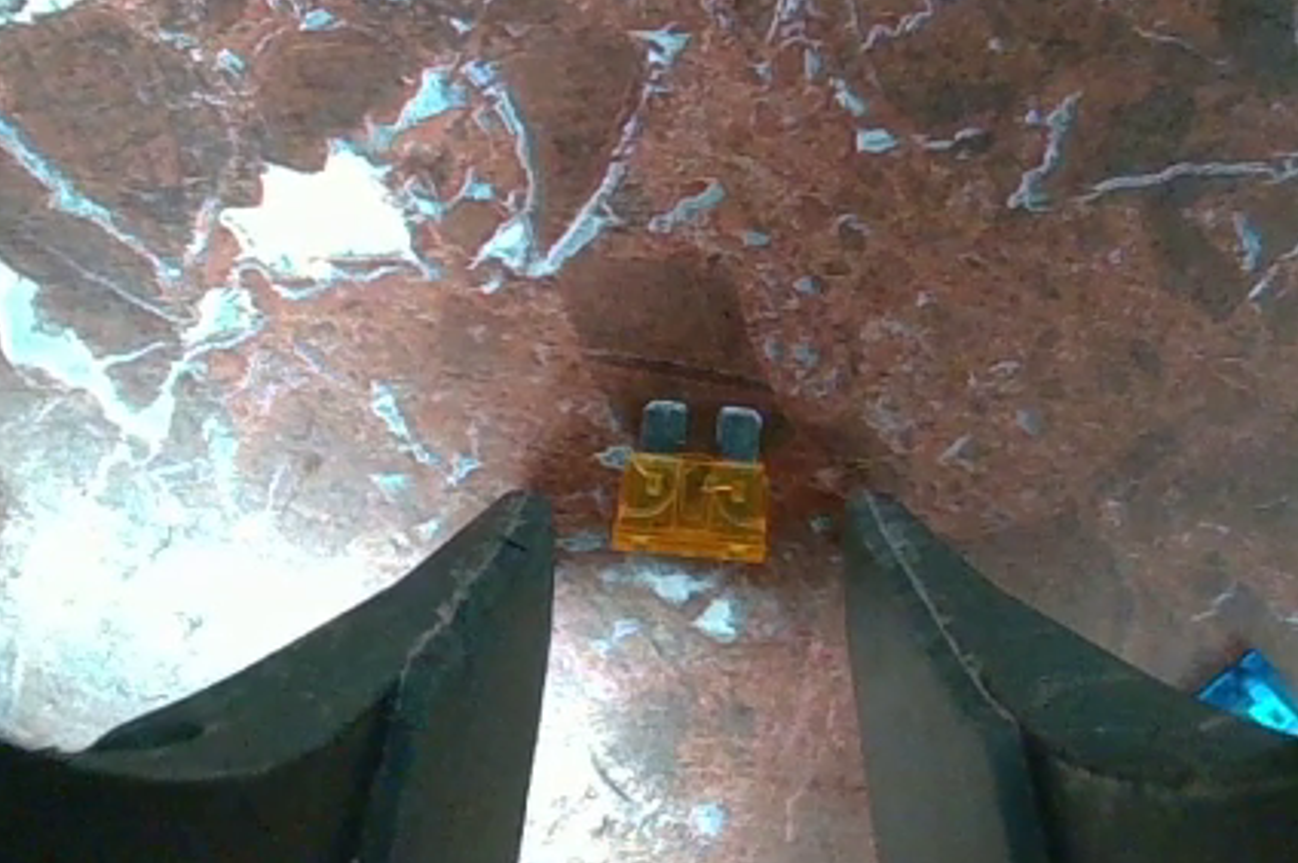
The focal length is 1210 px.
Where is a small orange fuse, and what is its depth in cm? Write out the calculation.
Pixel: (687, 506)
Opposite edges: (622, 474), (765, 487)
Size in pixels = √((765 − 622)² + (487 − 474)²) = 144 px
True size ≈ 1.8 cm
Distance = focal length × true size / size in pixels = 1210 × 1.8 / 144 = 15.1 cm
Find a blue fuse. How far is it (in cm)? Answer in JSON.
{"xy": [1253, 690], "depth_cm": 15.7}
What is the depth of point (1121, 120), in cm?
14.1
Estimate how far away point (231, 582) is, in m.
0.152
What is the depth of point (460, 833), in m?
0.090
